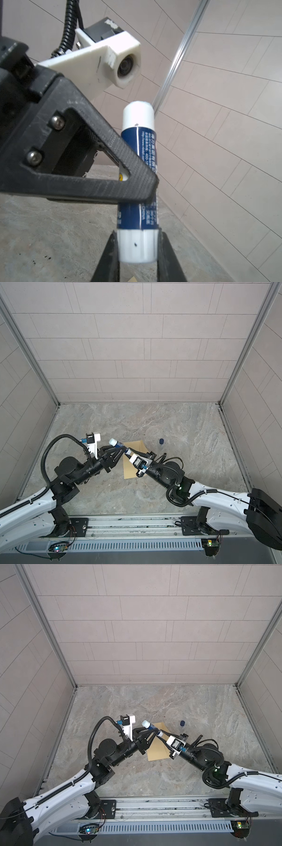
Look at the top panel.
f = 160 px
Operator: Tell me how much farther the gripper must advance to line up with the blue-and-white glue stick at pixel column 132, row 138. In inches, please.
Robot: 1.3 inches
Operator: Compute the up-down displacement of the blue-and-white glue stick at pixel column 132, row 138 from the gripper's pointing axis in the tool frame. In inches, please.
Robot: 1.9 inches up
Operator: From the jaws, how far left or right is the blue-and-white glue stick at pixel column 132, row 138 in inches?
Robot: 0.1 inches left
